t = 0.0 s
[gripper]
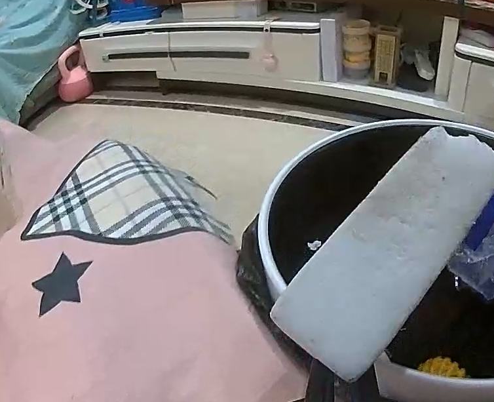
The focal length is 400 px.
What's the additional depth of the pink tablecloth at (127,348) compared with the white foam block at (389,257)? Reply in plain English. The depth of the pink tablecloth at (127,348) exceeds that of the white foam block at (389,257) by 98mm.
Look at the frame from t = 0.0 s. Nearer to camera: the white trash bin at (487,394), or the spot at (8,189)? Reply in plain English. Of the white trash bin at (487,394) and the spot at (8,189), the lower depth value goes to the white trash bin at (487,394).
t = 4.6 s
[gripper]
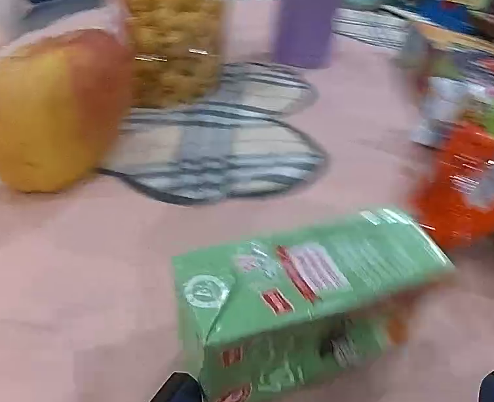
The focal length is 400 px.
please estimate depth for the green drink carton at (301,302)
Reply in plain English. From where the picture was taken, the green drink carton at (301,302) is about 103mm away.
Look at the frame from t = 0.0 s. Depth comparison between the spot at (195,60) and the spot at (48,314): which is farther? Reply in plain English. Of the pair the spot at (195,60) and the spot at (48,314), the one farther out is the spot at (195,60).
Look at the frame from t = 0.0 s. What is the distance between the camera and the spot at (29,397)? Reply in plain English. The z-distance from the camera to the spot at (29,397) is 171mm.
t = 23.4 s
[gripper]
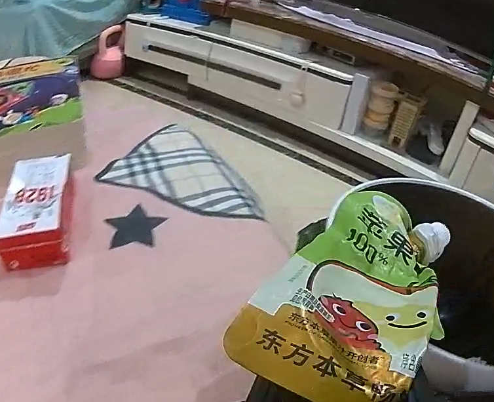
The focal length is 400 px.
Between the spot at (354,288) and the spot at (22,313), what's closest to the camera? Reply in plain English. Comparing how far the spot at (354,288) and the spot at (22,313) are from the camera, the nearer is the spot at (354,288).
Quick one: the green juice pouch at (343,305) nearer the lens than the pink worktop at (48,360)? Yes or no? Yes.
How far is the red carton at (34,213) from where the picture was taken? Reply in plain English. By my estimate, the red carton at (34,213) is 235mm from the camera.
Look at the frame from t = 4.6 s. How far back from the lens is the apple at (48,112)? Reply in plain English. The depth of the apple at (48,112) is 161mm.
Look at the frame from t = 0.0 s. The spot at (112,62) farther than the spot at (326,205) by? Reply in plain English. The distance from the camera to the spot at (112,62) exceeds that to the spot at (326,205) by 1337mm.
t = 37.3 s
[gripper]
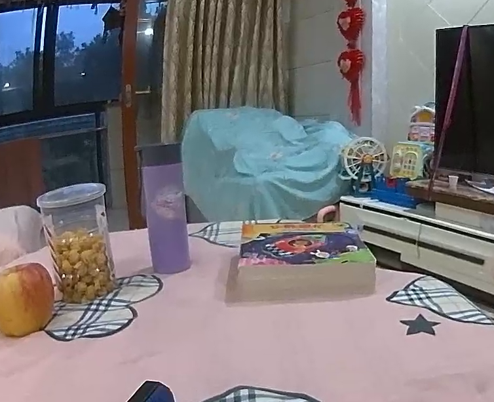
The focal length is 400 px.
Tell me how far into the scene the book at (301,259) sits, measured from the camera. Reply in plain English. Relative to the camera, the book at (301,259) sits at a depth of 495mm.
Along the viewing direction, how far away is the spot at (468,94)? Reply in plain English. Relative to the camera, the spot at (468,94) sits at a depth of 1495mm.
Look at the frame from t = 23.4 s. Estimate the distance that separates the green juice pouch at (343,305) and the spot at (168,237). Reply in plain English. Measured in 3D, the distance from the green juice pouch at (343,305) to the spot at (168,237) is 185mm.
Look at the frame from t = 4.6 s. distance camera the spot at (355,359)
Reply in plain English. Looking through the camera, the spot at (355,359) is about 127mm away.
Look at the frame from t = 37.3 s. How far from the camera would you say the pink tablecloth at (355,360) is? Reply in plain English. The pink tablecloth at (355,360) is at a depth of 334mm.
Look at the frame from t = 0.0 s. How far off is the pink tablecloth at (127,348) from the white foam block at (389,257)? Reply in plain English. The pink tablecloth at (127,348) lies at a distance from the white foam block at (389,257) of about 147mm.
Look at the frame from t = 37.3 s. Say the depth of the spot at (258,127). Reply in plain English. The spot at (258,127) sits 2387mm from the camera.
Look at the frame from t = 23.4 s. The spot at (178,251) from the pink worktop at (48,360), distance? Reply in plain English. As the crow flies, the spot at (178,251) to the pink worktop at (48,360) is 109mm.
